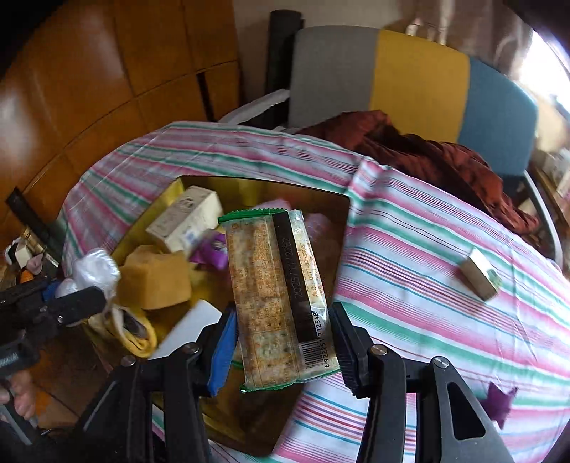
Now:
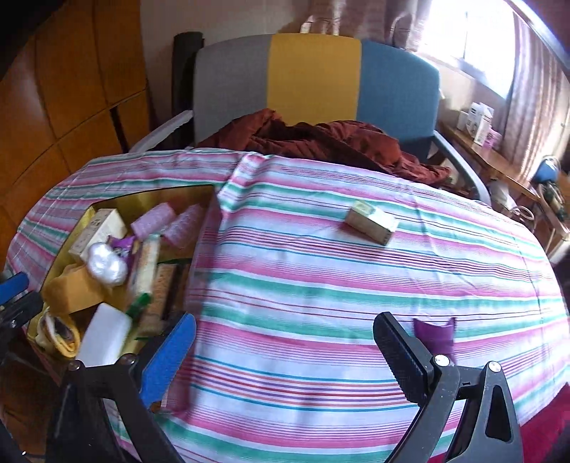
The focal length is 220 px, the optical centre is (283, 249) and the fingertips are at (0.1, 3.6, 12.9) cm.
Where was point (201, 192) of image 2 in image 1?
[325, 198]
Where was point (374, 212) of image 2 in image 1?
[485, 264]
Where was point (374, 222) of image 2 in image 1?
[485, 277]
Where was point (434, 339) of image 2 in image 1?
[499, 405]
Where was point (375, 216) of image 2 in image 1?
[486, 271]
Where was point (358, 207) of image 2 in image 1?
[474, 256]
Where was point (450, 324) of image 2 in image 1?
[512, 393]
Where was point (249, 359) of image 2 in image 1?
[357, 401]
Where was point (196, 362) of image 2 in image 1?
[304, 398]
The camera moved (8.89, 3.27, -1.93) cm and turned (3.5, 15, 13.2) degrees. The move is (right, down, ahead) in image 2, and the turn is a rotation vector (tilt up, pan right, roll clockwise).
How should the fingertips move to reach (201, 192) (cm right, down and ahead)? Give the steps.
Match in image 1: (325, 198)
Lens distortion: too large to triangulate
Depth by eye ≈ 27.9 cm
Right of the camera ≈ -11.3 cm
Down from the camera ≈ -7.9 cm
From the fingertips = (right, down, depth) − fingertips = (-11.3, -7.9, 27.9) − (0.1, 3.6, 12.9) = (-11.4, -11.5, 15.0) cm
If I closed now, would that point be between the fingertips? no
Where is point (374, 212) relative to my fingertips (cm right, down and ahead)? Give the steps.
Match in image 1: (485, 264)
Lens distortion: too large to triangulate
Depth by eye ≈ 28.5 cm
Right of the camera ≈ 12.7 cm
Down from the camera ≈ -5.2 cm
From the fingertips = (right, down, depth) − fingertips = (12.7, -5.2, 28.5) − (0.1, 3.6, 12.9) = (12.6, -8.8, 15.6) cm
If I closed now, would that point be between the fingertips? no
